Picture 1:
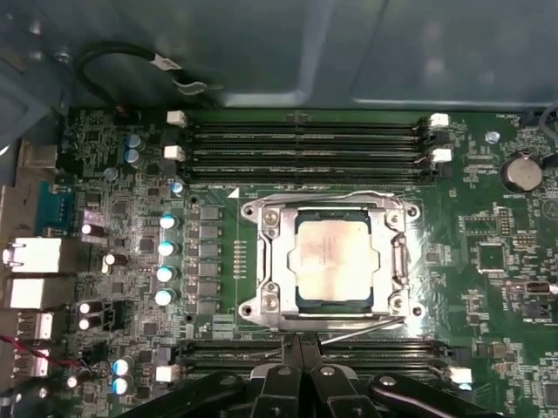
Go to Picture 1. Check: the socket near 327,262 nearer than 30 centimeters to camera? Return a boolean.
true
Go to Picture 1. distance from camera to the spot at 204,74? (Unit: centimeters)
18.2 centimeters
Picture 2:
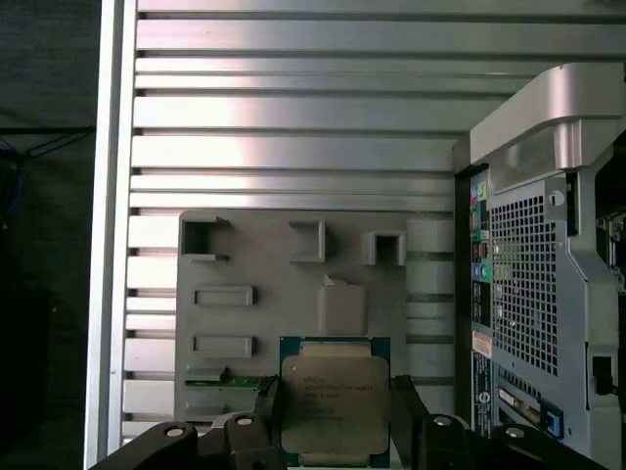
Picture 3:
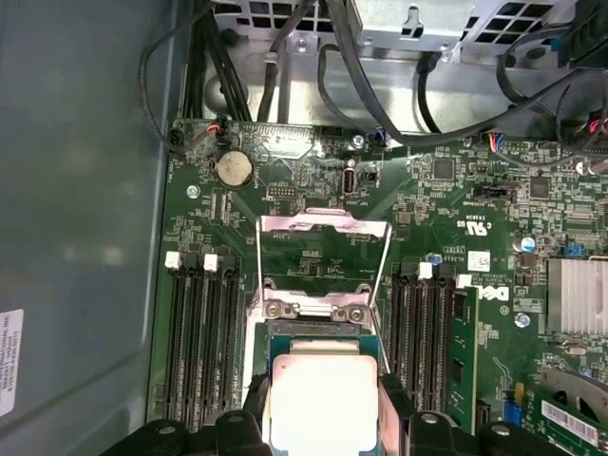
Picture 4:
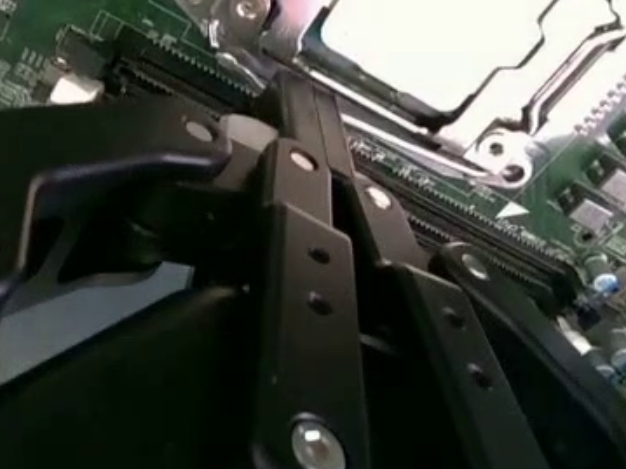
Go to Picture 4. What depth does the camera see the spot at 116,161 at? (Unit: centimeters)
9.4 centimeters
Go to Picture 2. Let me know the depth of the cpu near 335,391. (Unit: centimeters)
15.2 centimeters
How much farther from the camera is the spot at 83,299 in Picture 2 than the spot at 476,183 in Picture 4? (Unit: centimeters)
101.9 centimeters
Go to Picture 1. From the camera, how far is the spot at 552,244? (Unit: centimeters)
19.9 centimeters
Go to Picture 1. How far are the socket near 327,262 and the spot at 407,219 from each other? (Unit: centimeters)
5.4 centimeters
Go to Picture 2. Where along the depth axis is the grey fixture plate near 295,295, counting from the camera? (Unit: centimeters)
36.8 centimeters
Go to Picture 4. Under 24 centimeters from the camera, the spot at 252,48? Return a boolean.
true
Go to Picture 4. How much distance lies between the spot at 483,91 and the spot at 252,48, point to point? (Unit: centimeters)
5.4 centimeters
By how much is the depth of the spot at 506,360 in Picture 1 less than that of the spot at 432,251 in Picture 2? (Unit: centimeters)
18.7 centimeters
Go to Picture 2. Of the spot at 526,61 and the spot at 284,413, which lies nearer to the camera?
the spot at 284,413
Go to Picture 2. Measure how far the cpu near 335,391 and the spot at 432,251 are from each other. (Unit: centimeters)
25.2 centimeters
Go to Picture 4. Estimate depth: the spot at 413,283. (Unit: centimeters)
10.0 centimeters
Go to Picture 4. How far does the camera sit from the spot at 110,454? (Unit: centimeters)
6.3 centimeters
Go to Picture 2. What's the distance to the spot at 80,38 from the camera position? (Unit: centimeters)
126.6 centimeters
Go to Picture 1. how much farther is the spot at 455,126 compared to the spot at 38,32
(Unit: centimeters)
6.9 centimeters
